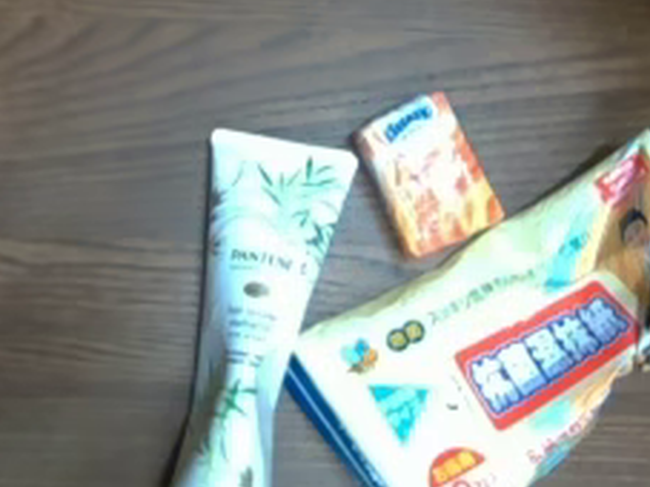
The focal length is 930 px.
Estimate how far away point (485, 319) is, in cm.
46.1
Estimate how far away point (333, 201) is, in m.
0.484
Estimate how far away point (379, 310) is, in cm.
47.7
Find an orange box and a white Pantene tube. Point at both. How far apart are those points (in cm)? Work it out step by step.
Orange box: pixel (416, 150), depth ≈ 48.3 cm
White Pantene tube: pixel (276, 179), depth ≈ 48.1 cm
Gap in the image plane ≈ 7.4 cm
Depth gap = 48.3 - 48.1 = 0.2 cm
Distance = √(gap in the image plane² + depth gap²) = √(7.4² + 0.2²) = 7.4 cm
